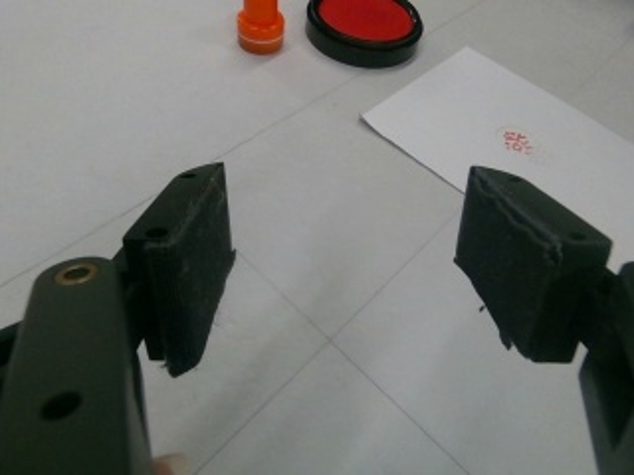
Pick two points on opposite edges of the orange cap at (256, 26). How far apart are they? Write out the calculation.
True span ~ 2.3 cm
Edge pixels: (238, 26), (282, 26)
Span in the image = 282 - 238 = 44 px
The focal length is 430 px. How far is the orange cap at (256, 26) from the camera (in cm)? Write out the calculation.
Depth = focal length * true span / span in the image = 430 * 2.3 / 44 = 22.5 cm
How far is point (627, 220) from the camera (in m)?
0.195
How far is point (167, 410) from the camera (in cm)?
12.7
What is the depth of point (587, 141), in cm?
22.4
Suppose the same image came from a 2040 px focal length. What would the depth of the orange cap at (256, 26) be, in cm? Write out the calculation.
Depth = focal length * true span / span in the image = 2040 * 2.3 / 44 = 106.6 cm
